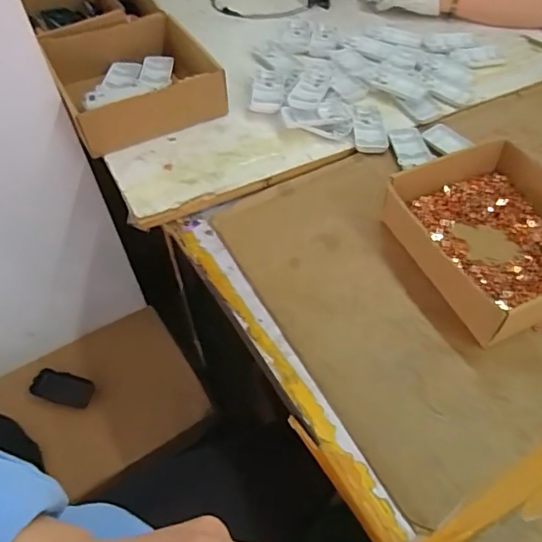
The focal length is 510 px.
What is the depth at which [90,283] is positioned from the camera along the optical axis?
3.047 ft

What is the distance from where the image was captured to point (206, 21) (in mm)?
918

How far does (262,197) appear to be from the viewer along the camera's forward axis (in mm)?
666

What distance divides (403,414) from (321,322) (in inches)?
5.05

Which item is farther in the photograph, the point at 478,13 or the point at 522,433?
the point at 478,13

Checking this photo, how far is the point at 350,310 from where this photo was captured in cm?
55.0

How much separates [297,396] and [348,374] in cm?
5.7

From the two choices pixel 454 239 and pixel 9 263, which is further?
pixel 9 263

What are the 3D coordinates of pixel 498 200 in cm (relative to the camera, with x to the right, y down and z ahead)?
(28.5, -8.8, 61.7)

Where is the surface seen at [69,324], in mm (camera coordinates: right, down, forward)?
(-369, 100, 958)

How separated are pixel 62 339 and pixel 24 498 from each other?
67.6 centimetres

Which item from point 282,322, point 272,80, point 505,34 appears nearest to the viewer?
point 282,322

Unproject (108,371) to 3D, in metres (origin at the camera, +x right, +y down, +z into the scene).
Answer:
(-0.299, 0.187, 0.956)

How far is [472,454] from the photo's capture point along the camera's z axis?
1.476 ft

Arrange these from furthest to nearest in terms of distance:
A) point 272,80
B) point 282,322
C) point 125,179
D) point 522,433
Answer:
point 272,80, point 125,179, point 282,322, point 522,433

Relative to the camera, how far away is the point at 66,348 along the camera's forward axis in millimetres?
970

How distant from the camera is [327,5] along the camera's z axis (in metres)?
0.93

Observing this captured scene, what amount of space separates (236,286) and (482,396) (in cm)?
29.2

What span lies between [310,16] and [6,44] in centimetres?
50.3

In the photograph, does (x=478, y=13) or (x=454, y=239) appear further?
(x=478, y=13)

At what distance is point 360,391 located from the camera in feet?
1.64

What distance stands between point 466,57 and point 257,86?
352 mm

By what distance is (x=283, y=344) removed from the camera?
0.54m
